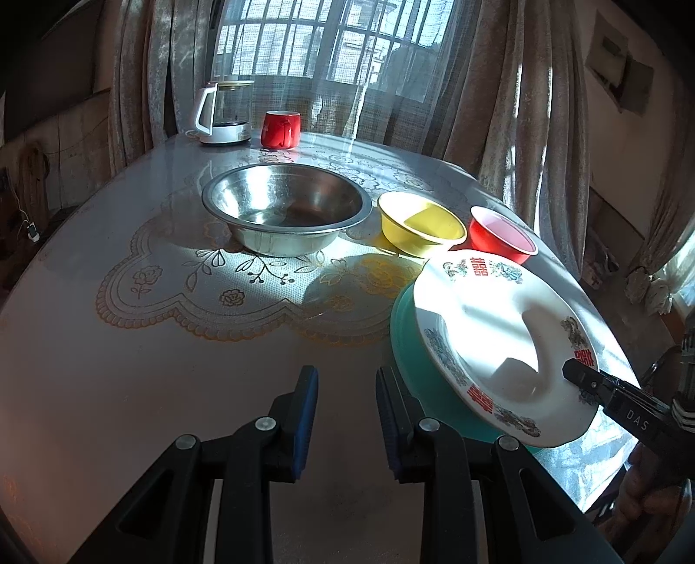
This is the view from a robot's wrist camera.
1. Find the distance between the teal plate at pixel column 412, row 360 and the red mug at pixel column 279, row 128.
[A] 3999 mm
[B] 550 mm
[C] 2064 mm
[D] 1065 mm
B
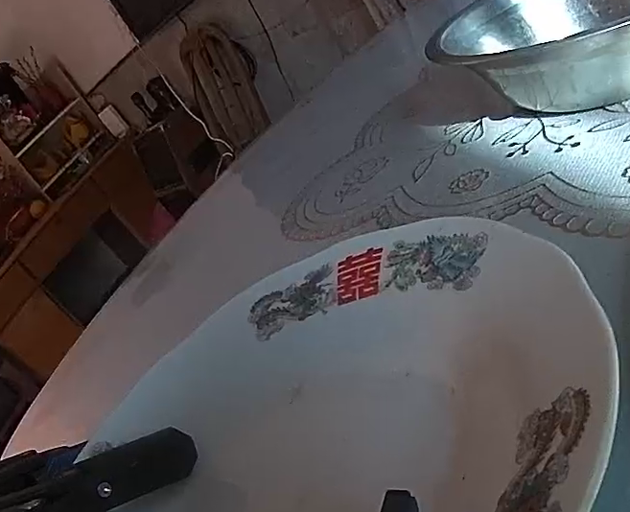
2. Find the distance between the spot at pixel column 429, row 226 and the spot at pixel column 193, row 435.
[A] 114 mm
[B] 31 mm
[C] 48 mm
[D] 74 mm
A
